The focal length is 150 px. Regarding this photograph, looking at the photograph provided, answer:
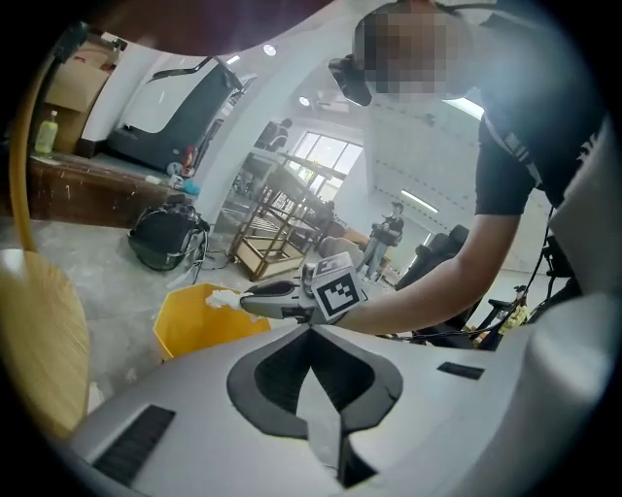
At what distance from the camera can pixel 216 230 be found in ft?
3.660

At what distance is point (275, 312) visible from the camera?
0.713 feet

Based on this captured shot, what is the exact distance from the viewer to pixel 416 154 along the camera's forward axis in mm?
2346

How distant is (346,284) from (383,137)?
3625 mm

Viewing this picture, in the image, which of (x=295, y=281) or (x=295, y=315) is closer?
(x=295, y=315)

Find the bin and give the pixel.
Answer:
(200,325)

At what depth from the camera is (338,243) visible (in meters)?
2.508

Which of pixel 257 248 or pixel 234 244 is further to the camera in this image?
pixel 257 248

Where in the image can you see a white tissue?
(222,298)

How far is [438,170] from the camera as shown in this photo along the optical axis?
231.7cm

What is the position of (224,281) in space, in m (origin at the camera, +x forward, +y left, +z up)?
(0.731, 0.482, -0.163)

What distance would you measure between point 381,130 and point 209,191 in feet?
10.646

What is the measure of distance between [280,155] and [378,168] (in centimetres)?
399.0

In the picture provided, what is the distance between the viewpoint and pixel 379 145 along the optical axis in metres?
2.754

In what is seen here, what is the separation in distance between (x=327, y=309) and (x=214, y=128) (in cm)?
172.8

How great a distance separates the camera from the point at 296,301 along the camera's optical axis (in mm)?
218

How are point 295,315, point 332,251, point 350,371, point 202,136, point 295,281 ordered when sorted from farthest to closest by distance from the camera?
point 332,251 > point 202,136 > point 295,281 > point 295,315 > point 350,371

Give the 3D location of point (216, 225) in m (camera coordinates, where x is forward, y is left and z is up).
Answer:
(1.094, 0.797, 0.217)

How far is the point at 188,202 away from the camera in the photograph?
763 mm
